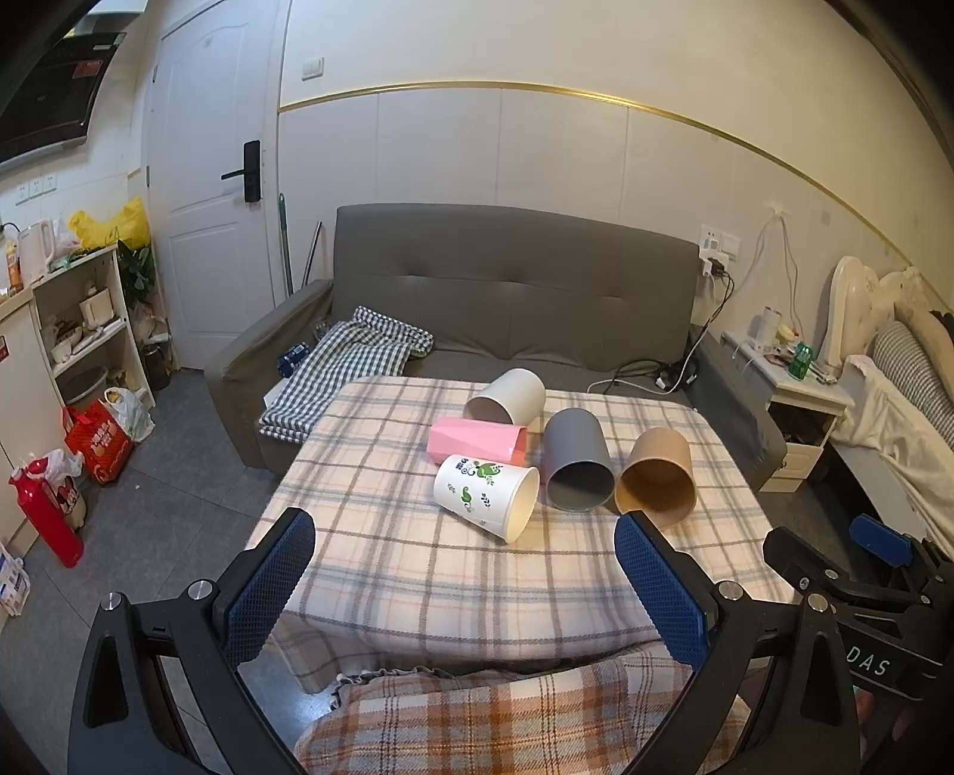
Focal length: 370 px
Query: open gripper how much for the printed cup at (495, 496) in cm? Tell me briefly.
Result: Around 5.6 centimeters, I'd say.
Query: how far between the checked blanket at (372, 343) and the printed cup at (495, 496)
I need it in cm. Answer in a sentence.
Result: My estimate is 80.4 centimeters.
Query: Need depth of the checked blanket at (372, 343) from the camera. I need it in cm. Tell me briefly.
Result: About 100.6 centimeters from the camera.
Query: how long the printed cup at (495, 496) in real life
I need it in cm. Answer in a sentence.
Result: I'd guess 9.8 centimeters.
